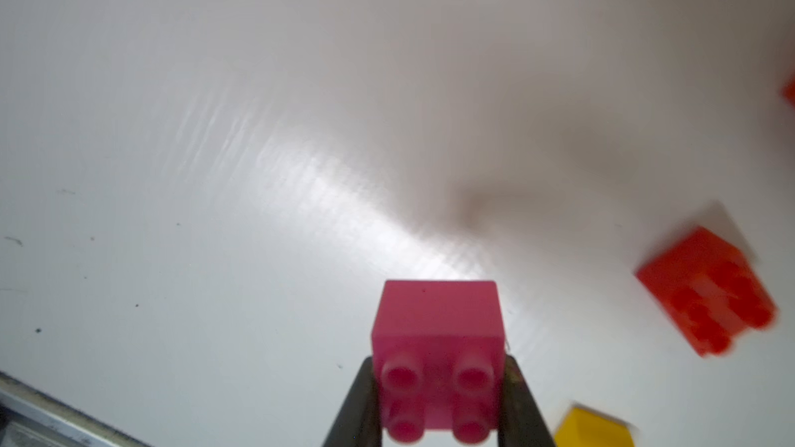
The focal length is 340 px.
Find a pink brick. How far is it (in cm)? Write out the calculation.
Pixel: (439, 327)
Edge pixels: (374, 361), (503, 362)
Apparent size = sqrt((503 - 374)^2 + (362 - 361)^2) = 129 px
Real size ≈ 3.5 cm
Distance from the camera = focal length * real size / apparent size = 340 * 3.5 / 129 = 9.2 cm
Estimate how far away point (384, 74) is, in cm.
11.4
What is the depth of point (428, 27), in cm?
11.1
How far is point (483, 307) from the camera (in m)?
0.097
